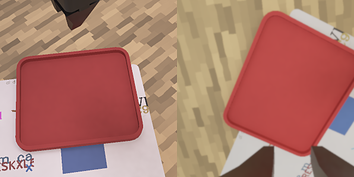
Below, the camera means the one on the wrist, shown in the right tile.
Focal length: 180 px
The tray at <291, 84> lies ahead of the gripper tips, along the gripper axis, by 21.0 cm.
